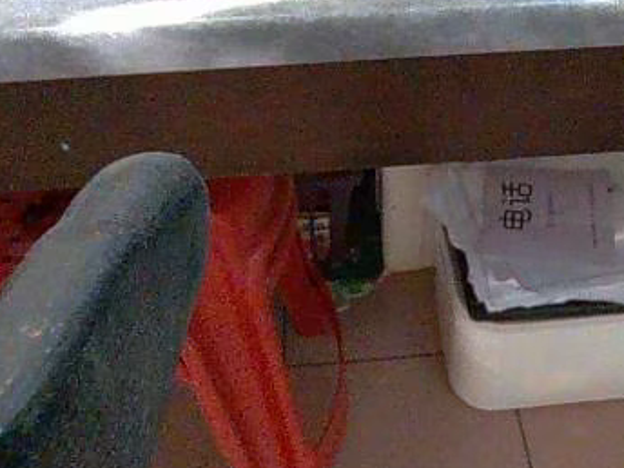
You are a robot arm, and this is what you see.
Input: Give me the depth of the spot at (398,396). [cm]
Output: 92.8
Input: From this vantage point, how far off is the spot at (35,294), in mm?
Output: 69
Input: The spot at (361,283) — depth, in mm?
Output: 1026
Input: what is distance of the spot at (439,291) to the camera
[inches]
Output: 36.3
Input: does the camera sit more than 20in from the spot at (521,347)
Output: Yes.
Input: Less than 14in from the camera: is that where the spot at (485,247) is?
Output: No.
